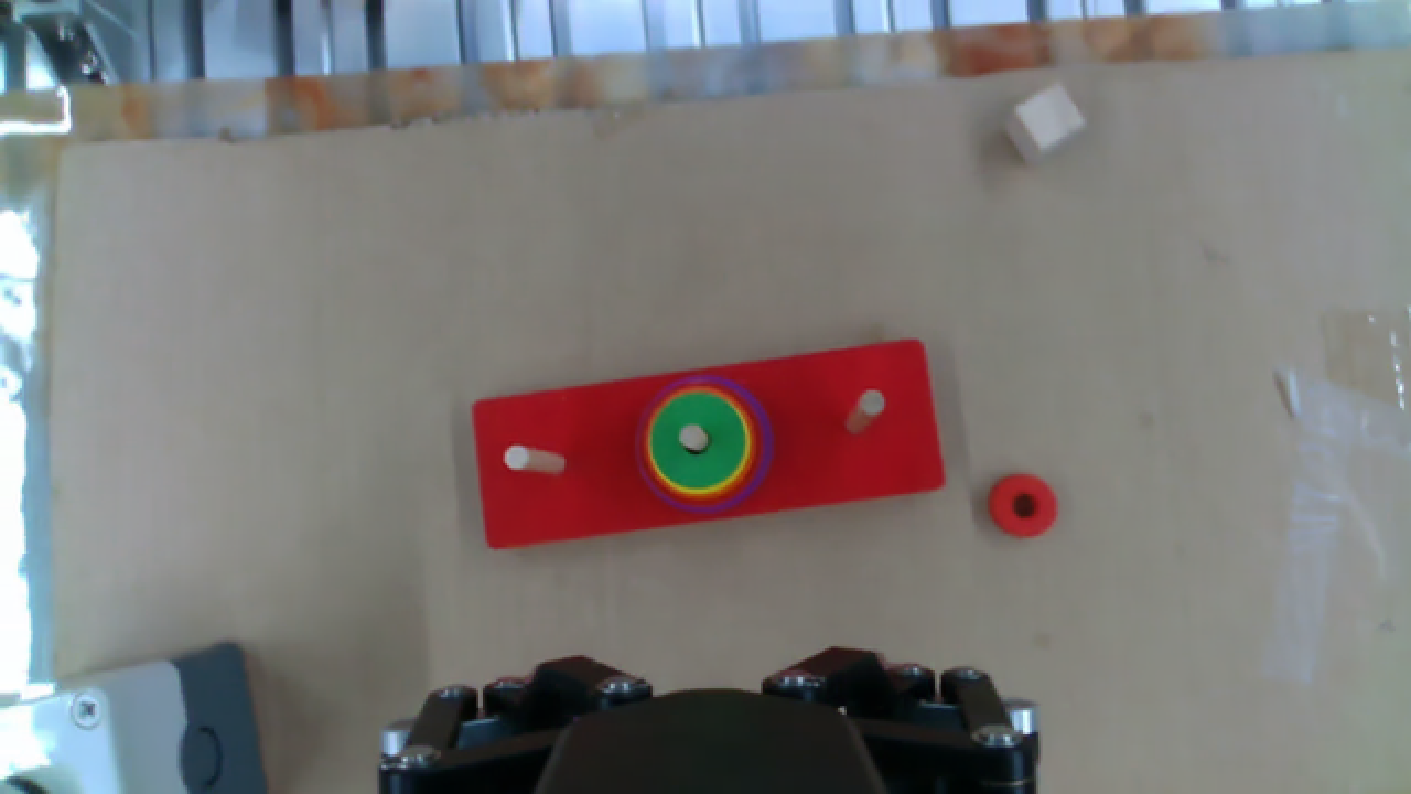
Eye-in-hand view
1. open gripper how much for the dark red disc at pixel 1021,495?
It's about 26 mm across.
